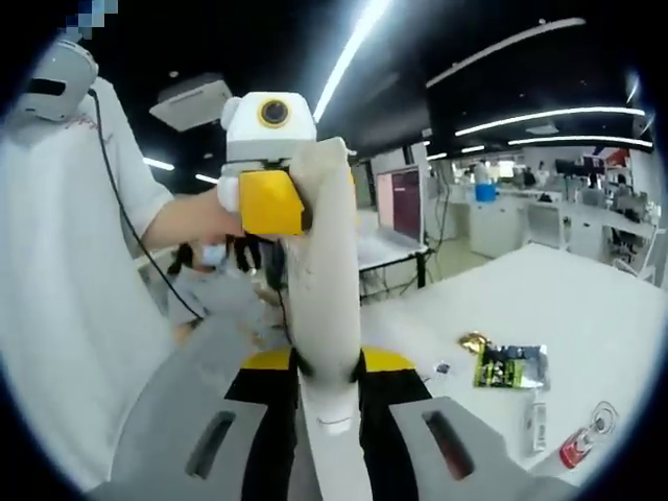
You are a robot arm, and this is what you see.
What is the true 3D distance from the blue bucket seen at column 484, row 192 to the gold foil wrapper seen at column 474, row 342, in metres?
2.842
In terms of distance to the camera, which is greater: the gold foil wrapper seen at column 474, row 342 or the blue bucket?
blue bucket
